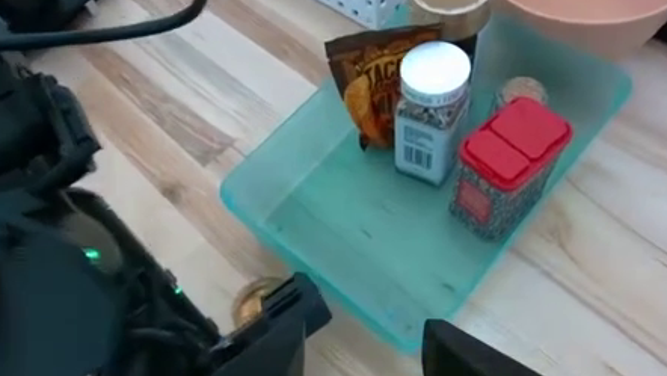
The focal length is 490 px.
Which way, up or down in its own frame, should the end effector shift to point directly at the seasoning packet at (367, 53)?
up
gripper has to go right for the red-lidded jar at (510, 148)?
yes
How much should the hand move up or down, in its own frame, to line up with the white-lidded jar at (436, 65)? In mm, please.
up 59 mm
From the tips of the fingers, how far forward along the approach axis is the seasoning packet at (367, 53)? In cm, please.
26.2 cm
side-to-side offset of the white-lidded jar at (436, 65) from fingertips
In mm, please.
right 63 mm
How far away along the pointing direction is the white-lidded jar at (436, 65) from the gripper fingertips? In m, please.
0.242 m
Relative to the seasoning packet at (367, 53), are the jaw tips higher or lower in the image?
lower
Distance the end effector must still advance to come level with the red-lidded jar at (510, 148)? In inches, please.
8.7 in
